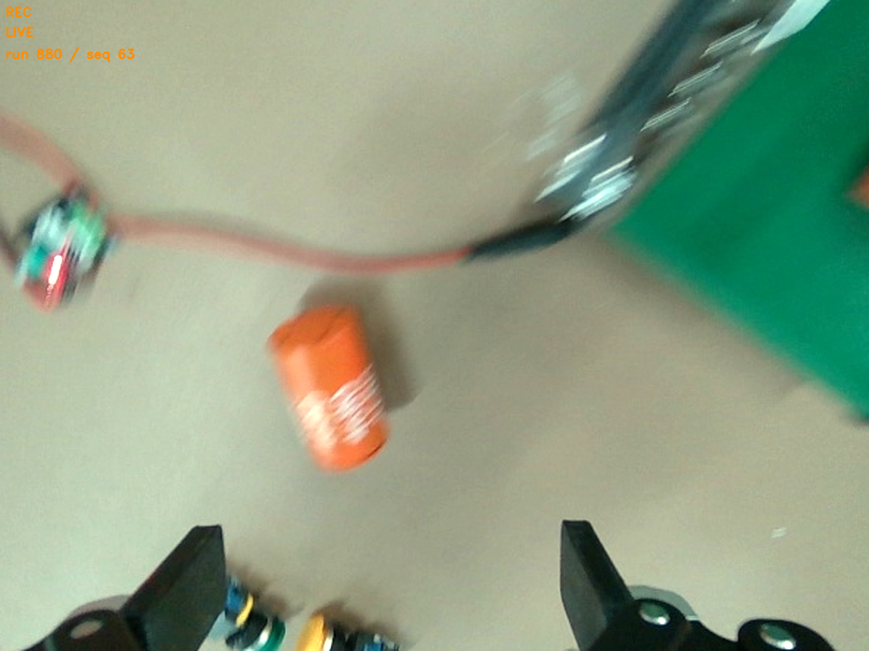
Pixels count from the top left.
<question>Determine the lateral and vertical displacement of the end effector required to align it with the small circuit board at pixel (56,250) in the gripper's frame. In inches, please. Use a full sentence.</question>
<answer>Lining the jaws up with the small circuit board at pixel (56,250) requires a translation of 7.5 in to the left and 3.4 in up.</answer>
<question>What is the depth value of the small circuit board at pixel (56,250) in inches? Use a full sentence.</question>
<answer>The depth of the small circuit board at pixel (56,250) is 11.8 in.</answer>
